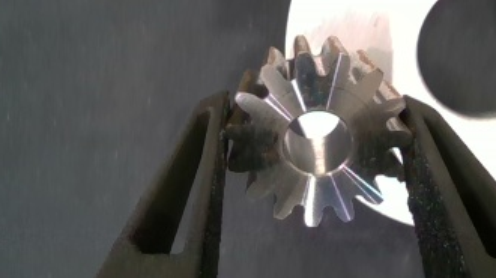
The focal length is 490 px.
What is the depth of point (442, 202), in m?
0.089
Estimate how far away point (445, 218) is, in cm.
8.7
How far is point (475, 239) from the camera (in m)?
0.080
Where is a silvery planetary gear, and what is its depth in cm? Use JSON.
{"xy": [320, 132], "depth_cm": 11.8}
